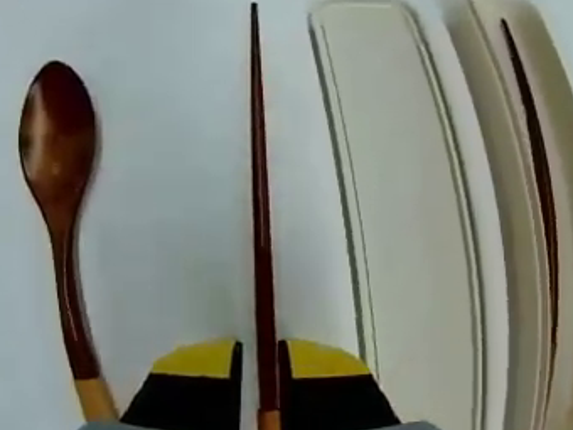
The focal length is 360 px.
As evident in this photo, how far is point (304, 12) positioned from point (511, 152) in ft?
0.377

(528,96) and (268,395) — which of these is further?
(528,96)

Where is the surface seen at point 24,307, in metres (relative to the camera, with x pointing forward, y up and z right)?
(0.119, -0.044, -0.110)

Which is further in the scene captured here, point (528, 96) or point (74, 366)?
point (528, 96)

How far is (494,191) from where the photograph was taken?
139 mm

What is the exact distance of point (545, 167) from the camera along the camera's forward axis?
0.140 metres

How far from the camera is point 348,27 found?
14.6cm

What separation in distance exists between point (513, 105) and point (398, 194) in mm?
71

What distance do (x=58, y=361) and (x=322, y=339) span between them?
0.109 metres

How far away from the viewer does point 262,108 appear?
0.455ft

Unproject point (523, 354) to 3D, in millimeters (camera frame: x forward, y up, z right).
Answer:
(126, -65, 108)

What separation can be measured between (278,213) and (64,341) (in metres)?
0.101

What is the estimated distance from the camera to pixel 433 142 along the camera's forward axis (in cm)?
14.1

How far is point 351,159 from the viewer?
13.7 centimetres

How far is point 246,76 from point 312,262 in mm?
80

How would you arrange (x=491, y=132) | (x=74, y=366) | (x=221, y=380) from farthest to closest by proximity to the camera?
(x=491, y=132), (x=74, y=366), (x=221, y=380)

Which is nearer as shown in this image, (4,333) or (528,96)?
(4,333)

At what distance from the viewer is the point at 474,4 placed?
13.0cm

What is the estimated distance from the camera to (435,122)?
0.142 m

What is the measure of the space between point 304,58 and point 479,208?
0.329 ft

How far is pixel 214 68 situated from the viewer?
140mm

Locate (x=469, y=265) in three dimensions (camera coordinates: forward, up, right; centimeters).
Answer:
(13.5, -2.3, 7.7)

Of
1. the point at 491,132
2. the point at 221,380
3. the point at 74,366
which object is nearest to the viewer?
the point at 221,380
